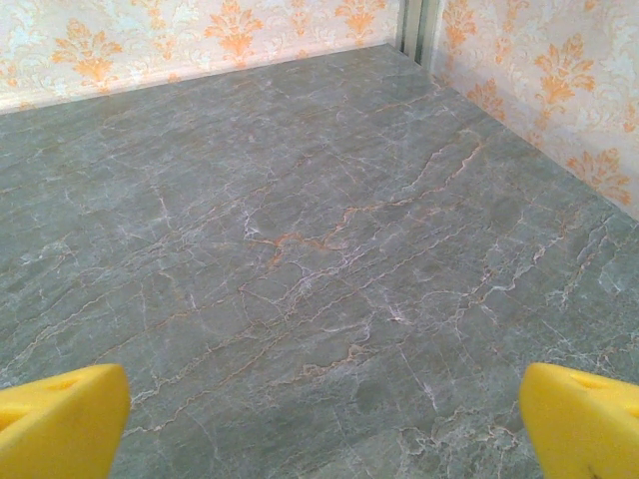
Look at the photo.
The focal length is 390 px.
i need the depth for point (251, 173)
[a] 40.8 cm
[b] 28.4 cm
b
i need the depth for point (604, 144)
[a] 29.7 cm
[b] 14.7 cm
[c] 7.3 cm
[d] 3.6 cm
a
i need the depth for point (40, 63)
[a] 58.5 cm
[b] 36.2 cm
b
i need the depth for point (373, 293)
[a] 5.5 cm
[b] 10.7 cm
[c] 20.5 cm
c
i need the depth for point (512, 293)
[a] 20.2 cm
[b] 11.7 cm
a
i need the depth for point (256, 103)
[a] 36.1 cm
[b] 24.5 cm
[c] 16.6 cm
a
